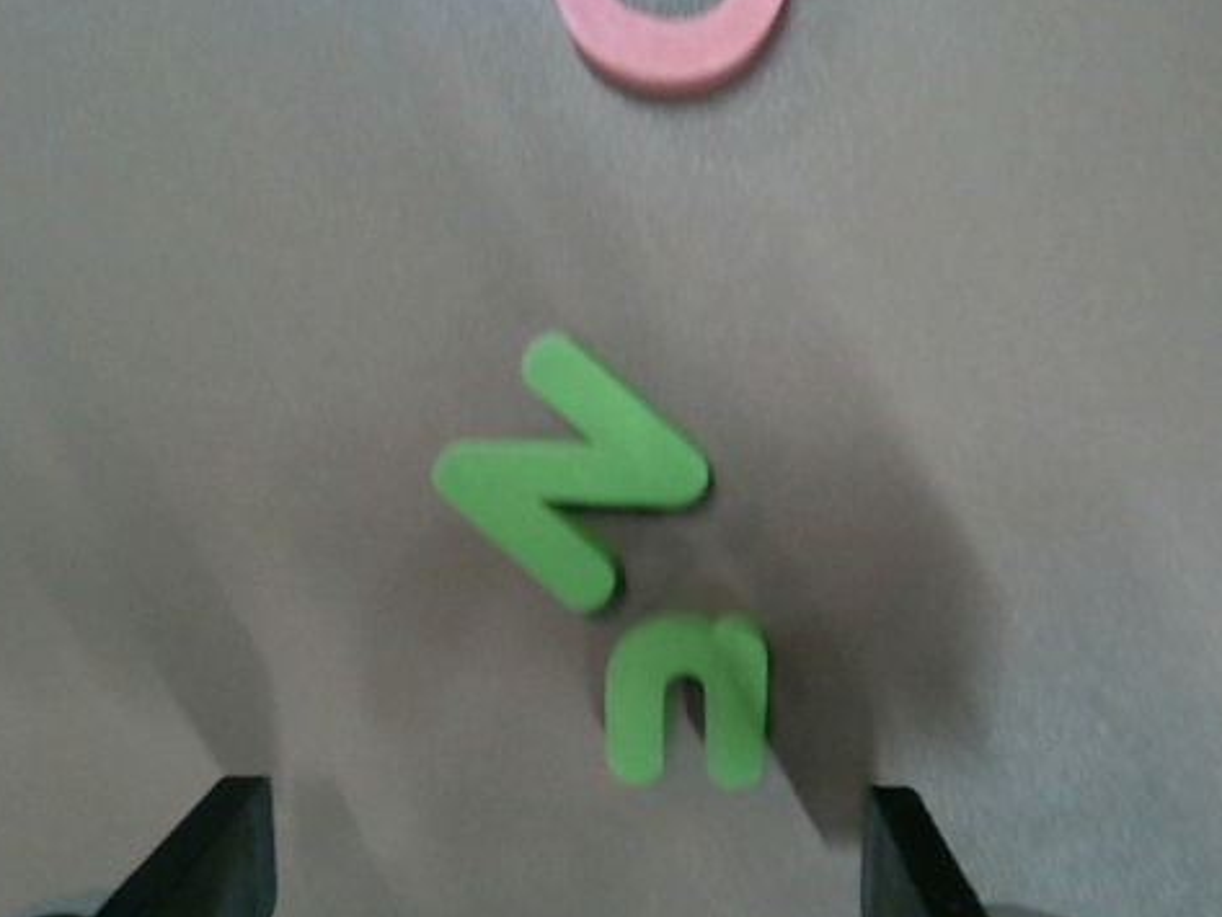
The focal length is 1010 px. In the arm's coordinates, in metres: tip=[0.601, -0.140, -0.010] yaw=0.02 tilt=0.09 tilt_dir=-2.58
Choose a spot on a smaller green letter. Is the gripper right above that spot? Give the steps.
Smaller green letter: pixel (667, 649)
Going straight down, the gripper lands at: (570, 833)
Gap right in the image ≈ 0.018 m
Gap up in the image ≈ 0.036 m
Image right, in the arm's axes = (cos(yaw), sin(yaw)) = (cos(0.02), sin(0.02)) = (1.000, 0.020)
Image up, in the arm's axes = (-sin(yaw), cos(yaw)) = (-0.020, 1.000)
Move = gap right · image right + gap up · image up = 0.018 · (1.000, 0.020) + 0.036 · (-0.020, 1.000) = (0.017, 0.036) m
Goal = tip + move = (0.601, -0.140) + (0.017, 0.036) = (0.618, -0.104) m
Distance to move = √(0.017² + 0.036²) = 0.040 m
Lined up (within 0.02 m)? 0.040 ≥ 0.02, so no
